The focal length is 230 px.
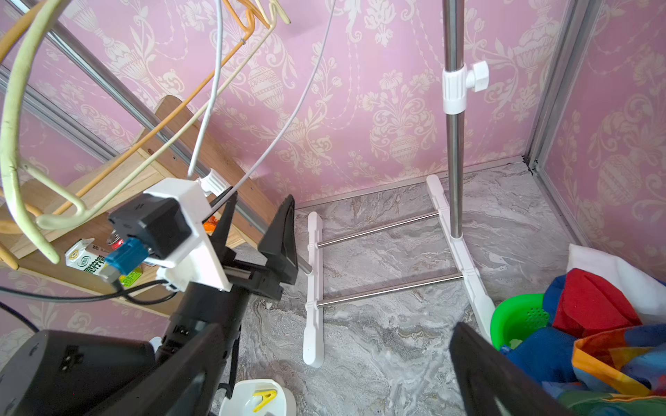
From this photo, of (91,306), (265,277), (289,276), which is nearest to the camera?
(265,277)

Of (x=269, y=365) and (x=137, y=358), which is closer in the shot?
(x=137, y=358)

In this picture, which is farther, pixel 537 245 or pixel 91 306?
pixel 91 306

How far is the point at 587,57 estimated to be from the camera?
16.75 inches

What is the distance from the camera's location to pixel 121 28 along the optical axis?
484mm

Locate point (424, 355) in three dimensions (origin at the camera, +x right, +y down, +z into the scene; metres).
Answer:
(0.182, 0.284, 0.468)

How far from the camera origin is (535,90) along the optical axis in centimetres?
51.9

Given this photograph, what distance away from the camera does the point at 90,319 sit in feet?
2.149

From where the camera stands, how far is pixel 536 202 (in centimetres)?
54.9

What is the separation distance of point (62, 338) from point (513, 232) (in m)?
0.693

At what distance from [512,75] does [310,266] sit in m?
0.608

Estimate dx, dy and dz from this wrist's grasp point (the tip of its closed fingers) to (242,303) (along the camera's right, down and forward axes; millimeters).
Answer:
(-85, 36, 122)

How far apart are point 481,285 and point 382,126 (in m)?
0.410

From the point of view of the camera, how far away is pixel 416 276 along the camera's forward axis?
56.0cm

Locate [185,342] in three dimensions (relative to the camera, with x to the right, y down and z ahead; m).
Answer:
(-0.120, 0.105, 0.189)

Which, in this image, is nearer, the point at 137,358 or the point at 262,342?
the point at 137,358

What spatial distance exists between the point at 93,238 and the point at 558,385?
885 mm

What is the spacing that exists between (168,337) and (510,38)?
2.205ft

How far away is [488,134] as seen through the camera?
611 millimetres

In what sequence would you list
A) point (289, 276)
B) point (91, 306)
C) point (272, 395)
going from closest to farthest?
point (289, 276) → point (272, 395) → point (91, 306)

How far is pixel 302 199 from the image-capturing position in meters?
0.871

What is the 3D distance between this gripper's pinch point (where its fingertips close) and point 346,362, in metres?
0.501

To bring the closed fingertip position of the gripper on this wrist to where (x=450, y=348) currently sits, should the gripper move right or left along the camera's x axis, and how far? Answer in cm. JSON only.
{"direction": "right", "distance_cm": 4.8}

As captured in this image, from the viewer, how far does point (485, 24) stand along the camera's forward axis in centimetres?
43.4

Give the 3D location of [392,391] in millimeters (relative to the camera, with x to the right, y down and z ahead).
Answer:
(115, 342, 455)

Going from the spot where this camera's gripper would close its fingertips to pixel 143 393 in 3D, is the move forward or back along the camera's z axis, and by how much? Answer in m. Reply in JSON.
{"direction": "back", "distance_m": 0.033}

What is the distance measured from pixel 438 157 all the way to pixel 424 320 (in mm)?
416
